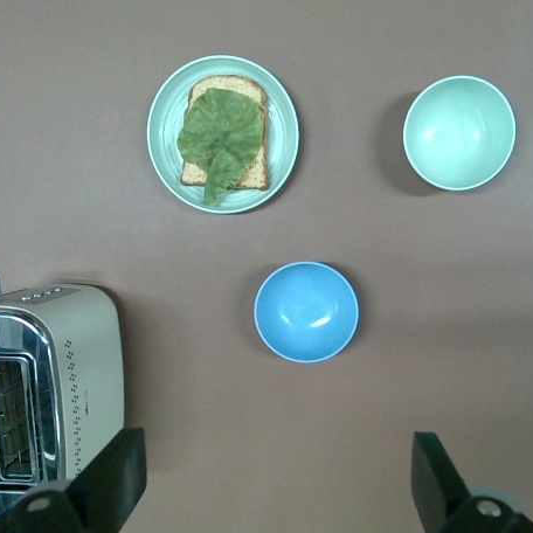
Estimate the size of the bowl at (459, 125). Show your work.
True size: about 13.5 cm
Edge pixels: (459, 76), (459, 189)
Size in the image = 189 - 76 = 113 px
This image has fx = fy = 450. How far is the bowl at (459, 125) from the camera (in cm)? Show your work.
Distance = focal length * true size / size in the image = 450 * 13.5 / 113 = 53.8 cm
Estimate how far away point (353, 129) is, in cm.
60.3
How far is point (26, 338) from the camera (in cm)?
48.1
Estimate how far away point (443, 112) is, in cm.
57.9
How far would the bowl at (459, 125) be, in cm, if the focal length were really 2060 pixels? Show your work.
Distance = focal length * true size / size in the image = 2060 * 13.5 / 113 = 246.1 cm
